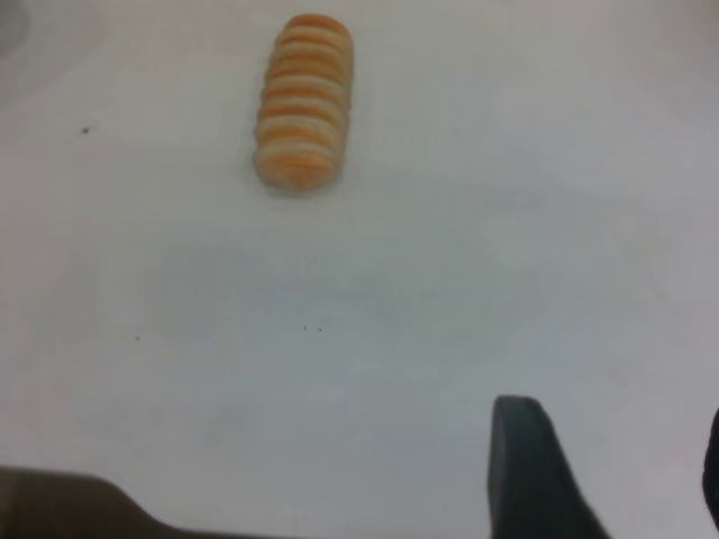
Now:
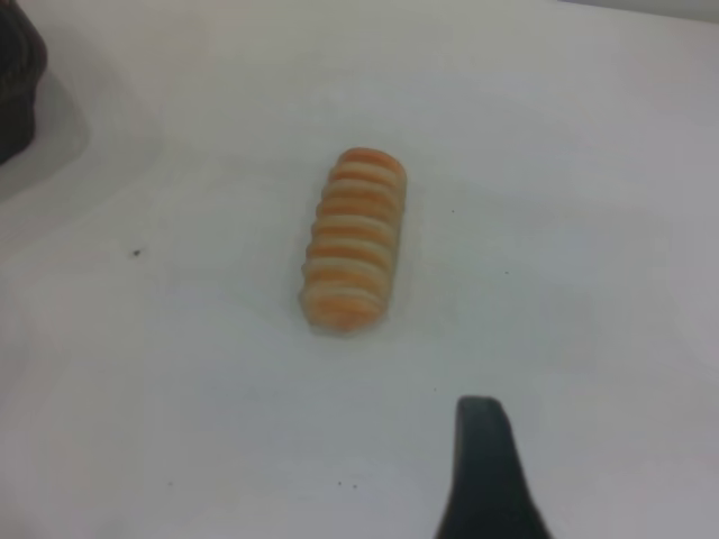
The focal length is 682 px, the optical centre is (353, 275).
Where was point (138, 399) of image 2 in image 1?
[99, 263]
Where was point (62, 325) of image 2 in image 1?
[15, 198]
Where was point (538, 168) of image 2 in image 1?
[483, 35]
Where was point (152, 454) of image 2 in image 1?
[116, 312]
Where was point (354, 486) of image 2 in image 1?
[318, 330]
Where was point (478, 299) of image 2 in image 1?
[429, 157]
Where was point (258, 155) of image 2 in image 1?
[204, 31]
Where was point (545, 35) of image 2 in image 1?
out of view
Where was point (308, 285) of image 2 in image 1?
[261, 146]
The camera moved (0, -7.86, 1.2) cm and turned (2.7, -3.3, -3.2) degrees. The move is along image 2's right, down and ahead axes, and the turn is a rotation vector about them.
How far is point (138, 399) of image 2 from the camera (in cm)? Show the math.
Same point in image 1: (99, 263)
Lens distortion: small
Without the rotation = (99, 263) rotated by (-2.7, 3.3, 3.2) degrees = (143, 282)
Shift in y = 282 − 399 = -117 px
Pixels from centre = 282 − 275 = 7 px
Depth = (focal length × move down − pixels from centre × move ahead) ÷ shift = (682 × (-7.86) − 7 × 1.2) ÷ (-117) = (-5360.52 − 8.4) ÷ (-117) = -5368.92 ÷ (-117) = 45.9 cm
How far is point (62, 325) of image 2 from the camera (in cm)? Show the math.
Same point in image 1: (15, 198)
Lens distortion: small
Without the rotation = (15, 198) rotated by (-2.7, 3.3, 3.2) degrees = (68, 215)
Shift in y = 215 − 325 = -110 px
Pixels from centre = 215 − 275 = -60 px
Depth = (focal length × move down − pixels from centre × move ahead) ÷ shift = (682 × (-7.86) − (-60) × 1.2) ÷ (-110) = (-5360.52 − (-72)) ÷ (-110) = -5288.52 ÷ (-110) = 48.1 cm
